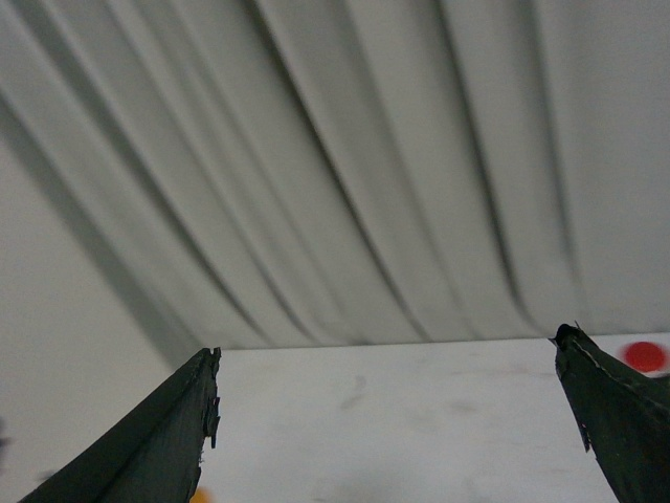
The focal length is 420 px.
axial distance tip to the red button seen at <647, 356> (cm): 21
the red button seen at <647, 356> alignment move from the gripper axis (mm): right: 277 / down: 200
